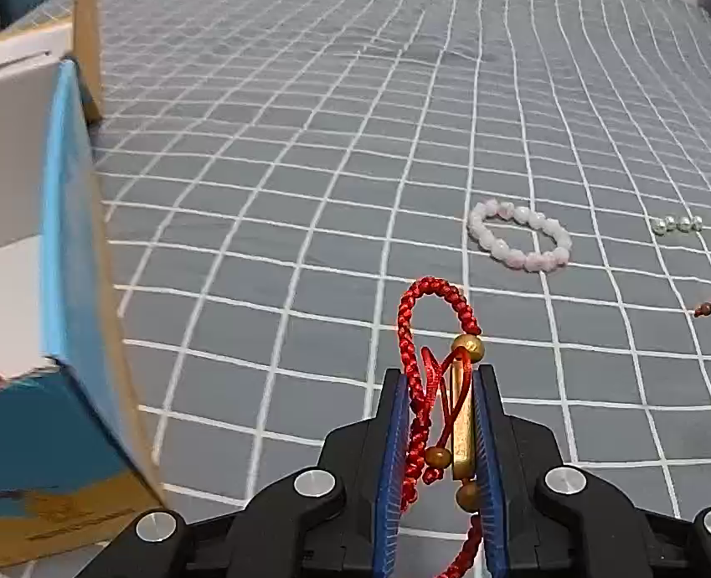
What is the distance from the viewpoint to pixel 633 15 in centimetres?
82.1

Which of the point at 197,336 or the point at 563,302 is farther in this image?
the point at 563,302

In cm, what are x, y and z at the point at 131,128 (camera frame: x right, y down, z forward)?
(-21.5, -14.5, 43.6)

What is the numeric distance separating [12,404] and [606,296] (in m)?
0.313

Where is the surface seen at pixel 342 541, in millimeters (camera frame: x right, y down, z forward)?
(-3, 37, 69)

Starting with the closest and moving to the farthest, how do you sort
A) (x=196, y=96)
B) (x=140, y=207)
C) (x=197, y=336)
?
(x=197, y=336) → (x=140, y=207) → (x=196, y=96)

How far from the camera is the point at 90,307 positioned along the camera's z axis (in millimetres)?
187

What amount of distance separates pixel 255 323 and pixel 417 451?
182 millimetres

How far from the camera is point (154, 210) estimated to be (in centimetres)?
34.4

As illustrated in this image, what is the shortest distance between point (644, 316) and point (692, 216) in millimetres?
162

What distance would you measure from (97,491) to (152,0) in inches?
35.10

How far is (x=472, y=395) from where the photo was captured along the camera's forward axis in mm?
109

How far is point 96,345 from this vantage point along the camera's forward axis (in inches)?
6.89

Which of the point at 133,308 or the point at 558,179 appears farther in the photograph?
the point at 558,179

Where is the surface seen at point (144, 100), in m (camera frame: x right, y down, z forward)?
(-0.228, -0.191, 0.486)

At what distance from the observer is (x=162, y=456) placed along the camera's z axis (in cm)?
22.3

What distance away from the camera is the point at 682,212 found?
37.9 centimetres

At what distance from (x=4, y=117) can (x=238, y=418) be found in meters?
0.232

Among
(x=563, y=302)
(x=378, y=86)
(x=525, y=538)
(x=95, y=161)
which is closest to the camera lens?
(x=525, y=538)

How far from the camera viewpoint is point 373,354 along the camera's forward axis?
0.266 metres

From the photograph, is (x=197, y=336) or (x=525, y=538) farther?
(x=197, y=336)

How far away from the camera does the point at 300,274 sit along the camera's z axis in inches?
11.99

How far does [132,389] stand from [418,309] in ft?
0.527
